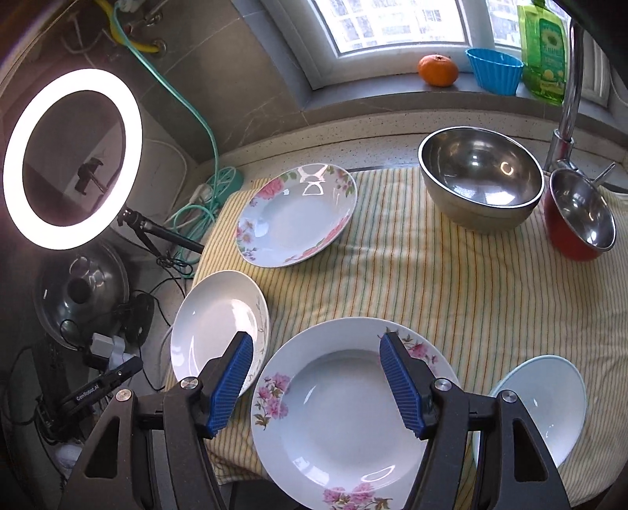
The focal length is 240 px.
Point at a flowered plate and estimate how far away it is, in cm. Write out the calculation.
Pixel: (306, 206)
Endpoints: (239, 251), (352, 179)
Size in pixels = √((352 - 239)² + (251 - 179)²) = 134 px
Physical size ≈ 17.8 cm
Distance from the camera = focal length × physical size / size in pixels = 240 × 17.8 / 134 = 31.9 cm
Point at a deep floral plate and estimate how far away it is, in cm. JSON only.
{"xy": [332, 439], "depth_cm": 19.7}
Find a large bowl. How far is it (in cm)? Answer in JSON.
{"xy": [481, 177], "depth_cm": 22.2}
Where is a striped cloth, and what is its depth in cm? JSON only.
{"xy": [495, 301], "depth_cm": 19.1}
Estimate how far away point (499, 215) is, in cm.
16.4
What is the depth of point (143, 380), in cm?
38.3
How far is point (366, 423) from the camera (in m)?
0.192
